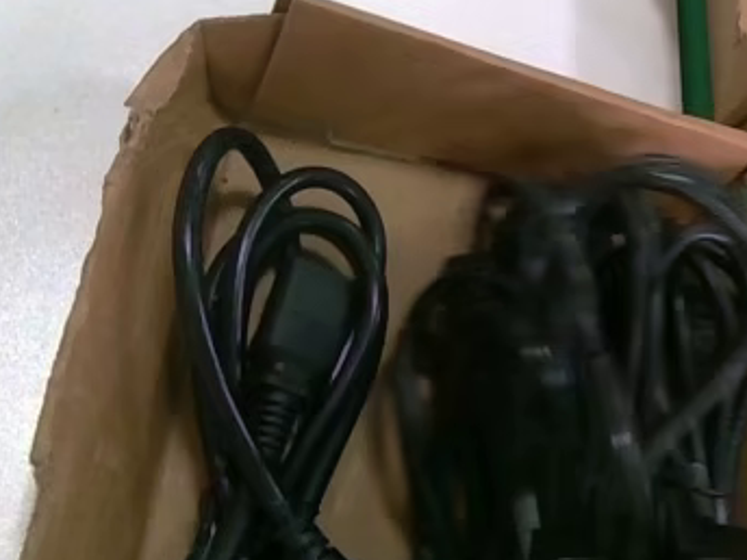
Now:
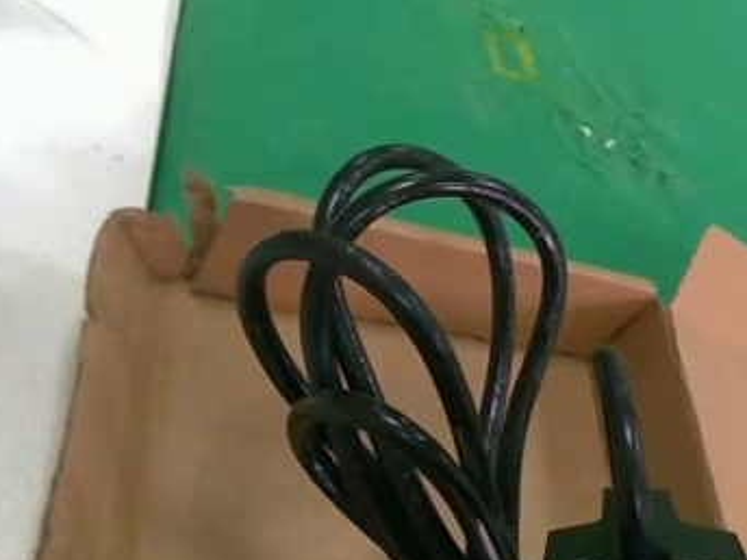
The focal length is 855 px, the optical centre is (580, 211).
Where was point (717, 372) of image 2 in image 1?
out of view
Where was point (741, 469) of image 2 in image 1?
out of view
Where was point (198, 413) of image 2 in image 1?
out of view
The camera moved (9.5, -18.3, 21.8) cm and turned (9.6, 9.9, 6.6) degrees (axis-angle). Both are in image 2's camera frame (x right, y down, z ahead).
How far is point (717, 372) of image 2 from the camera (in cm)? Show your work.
Same point in image 1: out of view, so can't triangulate
Depth by eye ≈ 35.8 cm
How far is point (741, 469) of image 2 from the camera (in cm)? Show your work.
Same point in image 1: out of view, so can't triangulate
Depth by eye ≈ 33.3 cm
